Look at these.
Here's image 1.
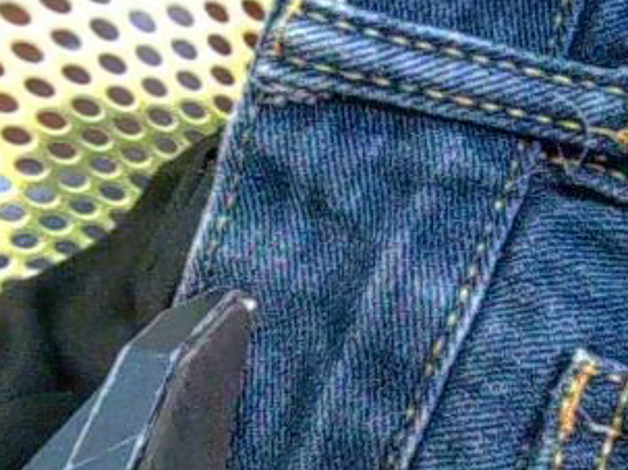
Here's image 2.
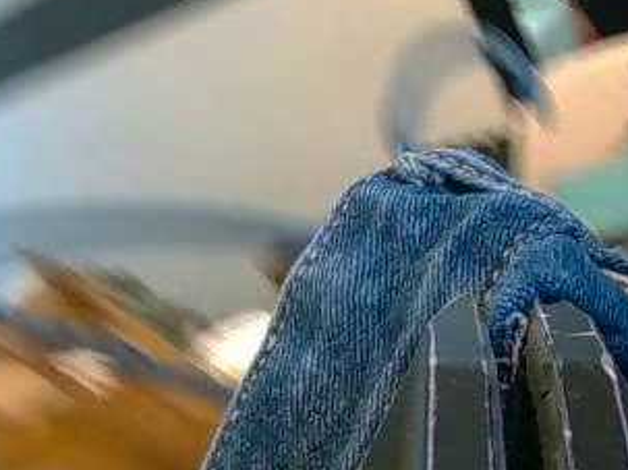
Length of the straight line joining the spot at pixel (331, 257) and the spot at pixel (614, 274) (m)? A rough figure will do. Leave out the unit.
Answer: 0.04
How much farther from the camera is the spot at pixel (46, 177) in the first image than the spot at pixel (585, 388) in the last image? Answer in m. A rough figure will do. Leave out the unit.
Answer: 0.15
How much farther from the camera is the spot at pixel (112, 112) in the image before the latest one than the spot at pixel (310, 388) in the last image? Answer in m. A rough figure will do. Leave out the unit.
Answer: 0.11
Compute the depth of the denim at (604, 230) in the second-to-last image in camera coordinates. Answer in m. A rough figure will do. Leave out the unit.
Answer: 0.11
